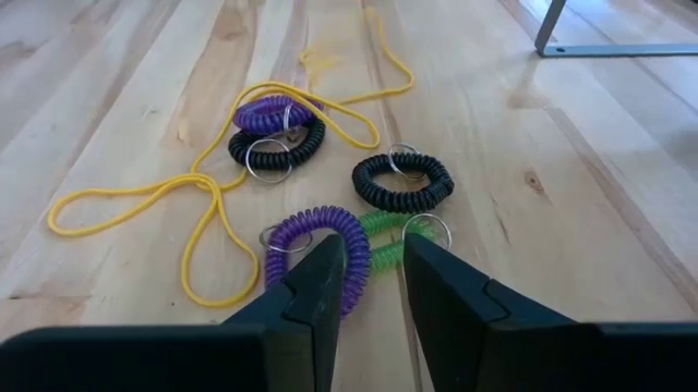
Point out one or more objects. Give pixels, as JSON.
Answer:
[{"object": "long yellow rubber band", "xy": [217, 195]}]

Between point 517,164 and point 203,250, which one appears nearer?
point 203,250

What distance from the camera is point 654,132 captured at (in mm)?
225

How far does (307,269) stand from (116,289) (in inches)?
4.61

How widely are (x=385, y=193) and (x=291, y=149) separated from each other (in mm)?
61

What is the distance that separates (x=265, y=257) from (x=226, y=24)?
0.263 metres

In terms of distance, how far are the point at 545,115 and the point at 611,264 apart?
0.113 meters

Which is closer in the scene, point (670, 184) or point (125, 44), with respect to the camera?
point (670, 184)

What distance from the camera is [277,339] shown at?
1.44 inches

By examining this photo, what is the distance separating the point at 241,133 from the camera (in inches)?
8.05

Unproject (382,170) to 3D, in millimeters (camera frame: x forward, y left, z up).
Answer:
(196, -19, 14)

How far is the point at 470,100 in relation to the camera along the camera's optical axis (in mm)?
247

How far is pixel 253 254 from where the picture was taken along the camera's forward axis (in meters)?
0.162

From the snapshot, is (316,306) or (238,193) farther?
(238,193)

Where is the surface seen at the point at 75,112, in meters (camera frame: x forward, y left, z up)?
(0.234, 0.180, 0.055)

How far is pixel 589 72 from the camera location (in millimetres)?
274

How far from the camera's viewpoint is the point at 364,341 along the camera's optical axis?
13.8 centimetres

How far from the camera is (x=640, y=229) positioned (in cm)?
17.5
